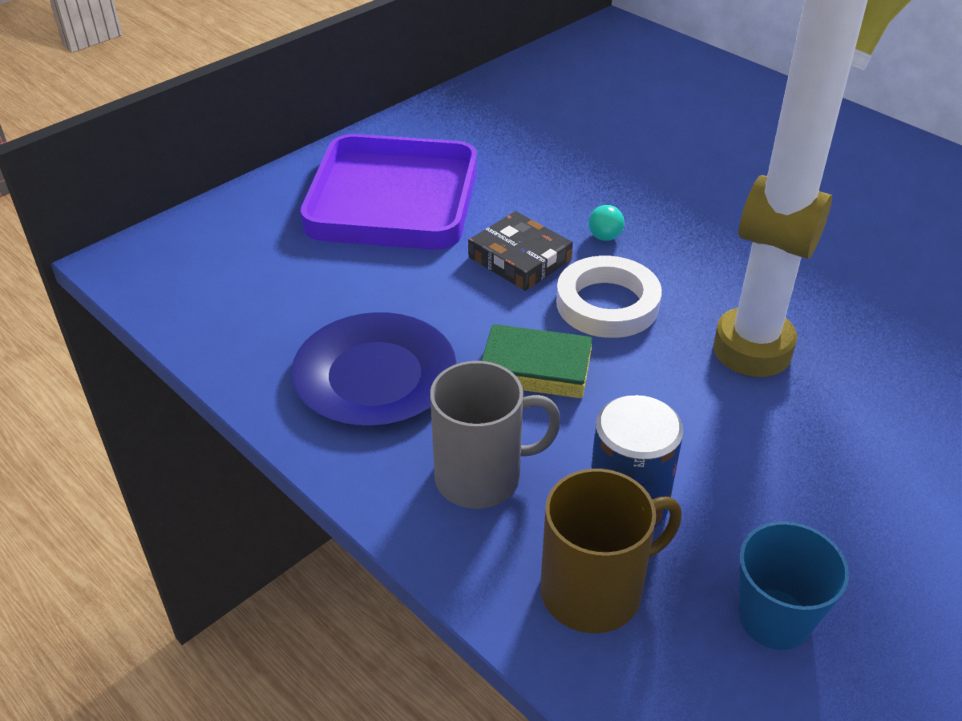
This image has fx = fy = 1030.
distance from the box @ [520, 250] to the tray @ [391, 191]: 22.6 cm.
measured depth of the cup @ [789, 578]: 86.1 cm.
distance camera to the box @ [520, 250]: 118.4 cm.
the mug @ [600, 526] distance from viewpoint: 88.2 cm.
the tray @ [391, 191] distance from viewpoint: 131.5 cm.
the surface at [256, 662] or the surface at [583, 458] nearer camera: The surface at [583, 458].
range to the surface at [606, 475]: 83.6 cm.
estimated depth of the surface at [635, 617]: 85.8 cm.
